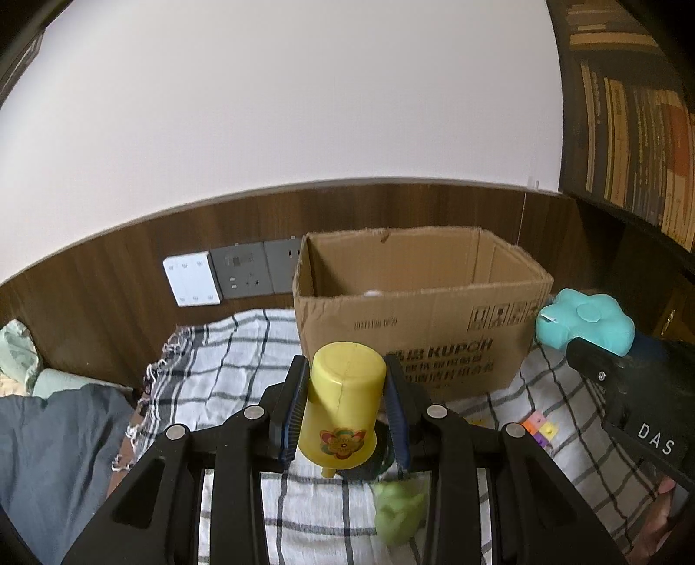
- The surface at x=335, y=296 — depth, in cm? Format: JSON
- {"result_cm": 35}
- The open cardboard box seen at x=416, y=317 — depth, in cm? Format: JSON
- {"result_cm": 19}
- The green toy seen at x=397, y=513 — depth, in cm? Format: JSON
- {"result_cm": 14}
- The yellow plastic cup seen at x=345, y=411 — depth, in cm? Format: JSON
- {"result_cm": 10}
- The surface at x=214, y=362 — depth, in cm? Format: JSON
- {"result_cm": 34}
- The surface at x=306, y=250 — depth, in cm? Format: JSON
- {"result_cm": 30}
